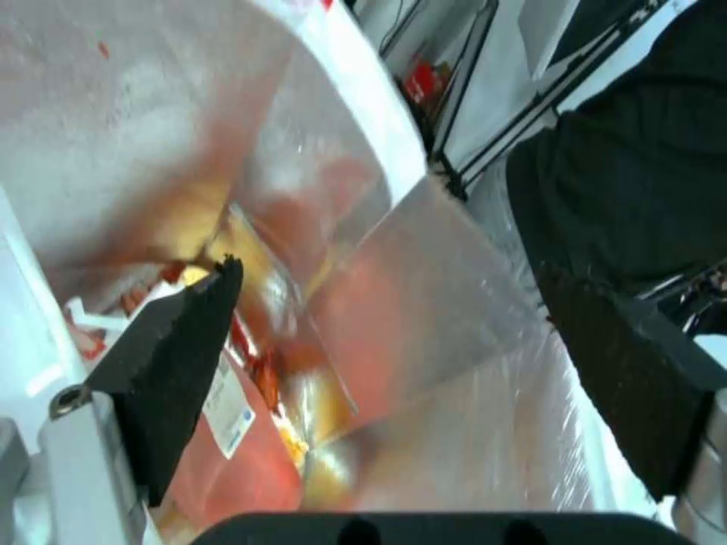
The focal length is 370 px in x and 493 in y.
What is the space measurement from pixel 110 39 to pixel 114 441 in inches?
7.92

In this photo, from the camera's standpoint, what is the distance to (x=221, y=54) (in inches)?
9.21

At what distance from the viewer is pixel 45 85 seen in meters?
0.200

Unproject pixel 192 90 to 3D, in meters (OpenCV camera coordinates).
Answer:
(-0.117, -0.095, 0.255)

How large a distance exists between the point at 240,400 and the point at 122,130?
188mm

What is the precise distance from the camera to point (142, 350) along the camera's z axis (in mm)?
79

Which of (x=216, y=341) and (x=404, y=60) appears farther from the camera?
(x=404, y=60)

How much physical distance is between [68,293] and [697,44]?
81.0 cm

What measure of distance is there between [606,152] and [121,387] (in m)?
0.699

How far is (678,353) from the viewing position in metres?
0.080

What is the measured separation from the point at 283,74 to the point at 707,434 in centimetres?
24.8

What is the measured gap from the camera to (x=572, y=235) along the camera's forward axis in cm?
61.6

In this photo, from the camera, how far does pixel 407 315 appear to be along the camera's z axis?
29.5 centimetres

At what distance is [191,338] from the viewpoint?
0.092 metres

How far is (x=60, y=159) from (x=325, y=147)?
173mm

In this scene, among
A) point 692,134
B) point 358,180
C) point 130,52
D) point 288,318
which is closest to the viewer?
point 130,52

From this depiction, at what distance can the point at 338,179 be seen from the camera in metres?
0.278

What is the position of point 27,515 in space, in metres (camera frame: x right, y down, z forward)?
(-0.059, 0.032, 0.065)

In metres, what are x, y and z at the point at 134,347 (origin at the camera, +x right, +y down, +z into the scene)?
(-0.050, 0.012, 0.080)

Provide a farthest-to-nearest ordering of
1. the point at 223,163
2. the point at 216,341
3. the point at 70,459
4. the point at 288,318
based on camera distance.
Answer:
1. the point at 288,318
2. the point at 223,163
3. the point at 216,341
4. the point at 70,459

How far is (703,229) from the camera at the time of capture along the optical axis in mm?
519

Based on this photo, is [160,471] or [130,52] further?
[130,52]
